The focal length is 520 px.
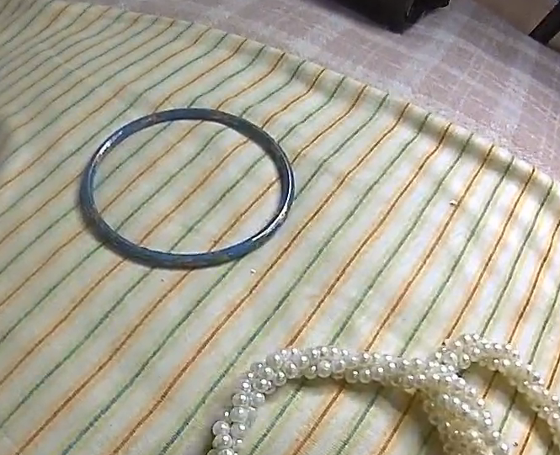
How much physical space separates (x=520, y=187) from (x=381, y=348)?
0.097 m

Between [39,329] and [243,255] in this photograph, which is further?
[243,255]

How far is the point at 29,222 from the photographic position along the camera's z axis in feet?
0.513

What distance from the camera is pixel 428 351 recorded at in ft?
0.475

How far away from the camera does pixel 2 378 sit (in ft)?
0.402

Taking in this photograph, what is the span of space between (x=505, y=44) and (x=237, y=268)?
0.240 meters

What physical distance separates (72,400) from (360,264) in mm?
93

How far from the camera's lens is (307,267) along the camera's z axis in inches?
6.19

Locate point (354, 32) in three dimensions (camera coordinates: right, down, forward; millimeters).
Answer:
(40, -103, 256)

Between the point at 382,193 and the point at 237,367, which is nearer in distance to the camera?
the point at 237,367

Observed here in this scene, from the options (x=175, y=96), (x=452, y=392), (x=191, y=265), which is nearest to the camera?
(x=452, y=392)

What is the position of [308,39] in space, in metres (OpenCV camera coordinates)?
(0.016, -0.092, 0.243)

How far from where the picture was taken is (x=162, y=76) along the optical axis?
0.685ft

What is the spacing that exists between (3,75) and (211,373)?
16.9 centimetres

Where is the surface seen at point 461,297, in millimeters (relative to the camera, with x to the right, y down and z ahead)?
(58, 20, 158)

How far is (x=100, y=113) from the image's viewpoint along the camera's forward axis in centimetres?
19.1

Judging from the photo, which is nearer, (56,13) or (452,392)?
(452,392)

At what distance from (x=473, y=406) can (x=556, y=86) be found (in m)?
0.226

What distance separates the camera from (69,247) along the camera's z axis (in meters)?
0.152

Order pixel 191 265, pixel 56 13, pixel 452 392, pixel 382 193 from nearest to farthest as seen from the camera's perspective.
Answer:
1. pixel 452 392
2. pixel 191 265
3. pixel 382 193
4. pixel 56 13

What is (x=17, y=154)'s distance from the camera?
17.4cm

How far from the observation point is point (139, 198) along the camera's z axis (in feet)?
0.548

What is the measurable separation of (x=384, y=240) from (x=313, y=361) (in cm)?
5.2
